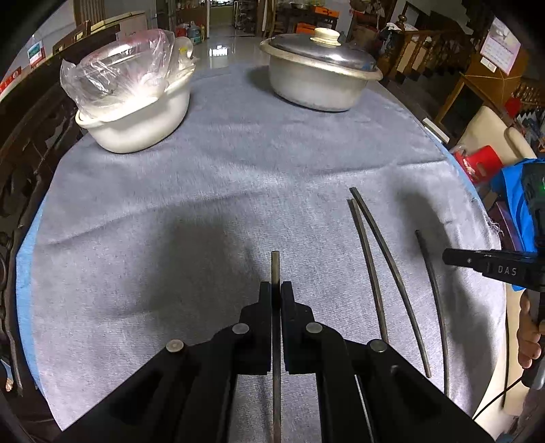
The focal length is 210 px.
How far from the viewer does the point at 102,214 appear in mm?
184

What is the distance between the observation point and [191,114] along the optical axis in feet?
0.896

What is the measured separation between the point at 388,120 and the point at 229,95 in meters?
0.321

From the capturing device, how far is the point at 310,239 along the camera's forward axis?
0.200 metres

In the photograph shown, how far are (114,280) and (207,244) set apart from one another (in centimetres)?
10.4

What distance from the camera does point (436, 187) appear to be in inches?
10.59

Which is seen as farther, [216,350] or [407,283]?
[407,283]

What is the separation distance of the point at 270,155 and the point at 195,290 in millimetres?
175

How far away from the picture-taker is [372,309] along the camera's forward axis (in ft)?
0.574

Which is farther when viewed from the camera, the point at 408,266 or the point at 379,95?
the point at 379,95

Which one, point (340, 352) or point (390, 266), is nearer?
point (340, 352)

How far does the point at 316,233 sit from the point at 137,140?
0.245 metres

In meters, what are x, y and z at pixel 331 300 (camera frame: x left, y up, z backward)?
(-0.053, -0.059, -0.176)

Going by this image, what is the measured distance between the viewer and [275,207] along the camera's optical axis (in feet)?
0.694

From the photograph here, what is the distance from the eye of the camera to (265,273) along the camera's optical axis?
0.594 ft

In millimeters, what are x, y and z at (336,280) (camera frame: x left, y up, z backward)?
(-60, -43, -185)

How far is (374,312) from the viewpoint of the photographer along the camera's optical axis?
174 mm
